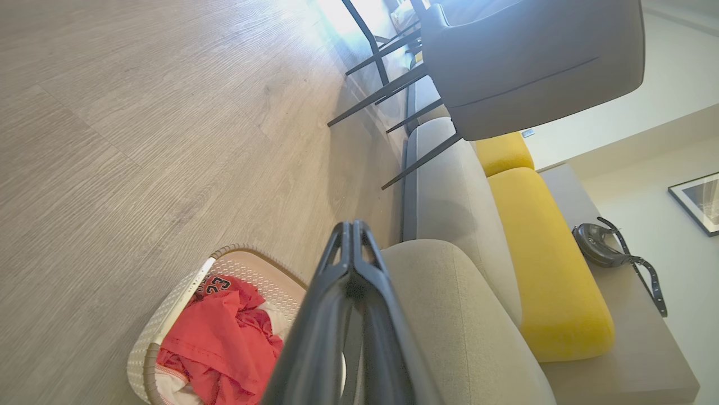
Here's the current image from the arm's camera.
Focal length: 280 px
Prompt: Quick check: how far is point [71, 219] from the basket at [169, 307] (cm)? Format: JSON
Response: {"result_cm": 21}

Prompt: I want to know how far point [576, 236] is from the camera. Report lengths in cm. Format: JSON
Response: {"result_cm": 166}

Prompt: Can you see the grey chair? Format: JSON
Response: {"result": true}

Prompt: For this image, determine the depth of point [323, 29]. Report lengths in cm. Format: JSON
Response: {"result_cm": 138}

